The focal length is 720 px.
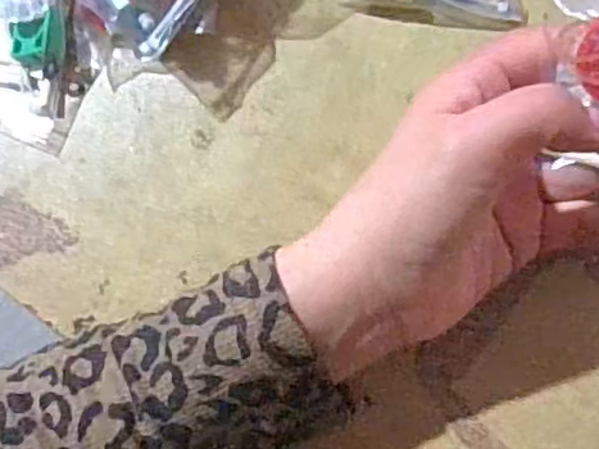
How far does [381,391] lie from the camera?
0.320m

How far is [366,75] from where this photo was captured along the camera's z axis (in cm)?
33.6

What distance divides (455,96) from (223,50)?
0.130 meters

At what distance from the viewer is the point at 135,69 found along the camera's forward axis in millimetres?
353

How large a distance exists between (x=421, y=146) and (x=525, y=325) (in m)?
0.115

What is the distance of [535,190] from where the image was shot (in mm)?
292

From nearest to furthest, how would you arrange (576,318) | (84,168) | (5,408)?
(5,408), (576,318), (84,168)

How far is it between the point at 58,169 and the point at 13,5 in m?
0.081

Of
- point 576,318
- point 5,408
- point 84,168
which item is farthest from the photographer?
point 84,168

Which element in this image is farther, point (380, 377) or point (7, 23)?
point (7, 23)

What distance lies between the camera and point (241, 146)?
1.118ft

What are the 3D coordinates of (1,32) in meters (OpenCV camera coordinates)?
(-0.149, -0.096, 0.360)

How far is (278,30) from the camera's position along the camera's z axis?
34.4cm

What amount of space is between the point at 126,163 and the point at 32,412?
127 mm

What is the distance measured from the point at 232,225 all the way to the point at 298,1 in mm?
111

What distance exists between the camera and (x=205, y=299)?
27.5cm

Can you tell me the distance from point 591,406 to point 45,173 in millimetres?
275

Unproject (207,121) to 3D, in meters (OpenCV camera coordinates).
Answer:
(-0.044, -0.049, 0.344)

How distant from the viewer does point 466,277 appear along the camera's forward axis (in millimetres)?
280

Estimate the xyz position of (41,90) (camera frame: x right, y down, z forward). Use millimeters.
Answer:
(-127, -66, 355)

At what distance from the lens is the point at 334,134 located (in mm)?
337

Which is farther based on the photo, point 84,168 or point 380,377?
point 84,168

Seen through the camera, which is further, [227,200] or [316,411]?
[227,200]
